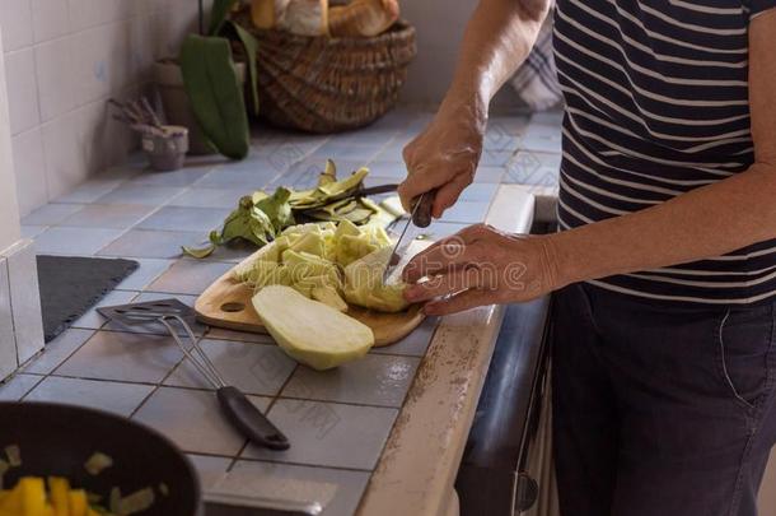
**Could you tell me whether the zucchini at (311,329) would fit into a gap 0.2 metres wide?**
yep

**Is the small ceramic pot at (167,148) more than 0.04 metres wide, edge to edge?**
yep

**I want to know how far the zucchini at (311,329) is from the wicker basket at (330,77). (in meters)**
1.39

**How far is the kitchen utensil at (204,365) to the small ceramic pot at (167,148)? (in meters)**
1.04

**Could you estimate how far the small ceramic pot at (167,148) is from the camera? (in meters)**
3.22

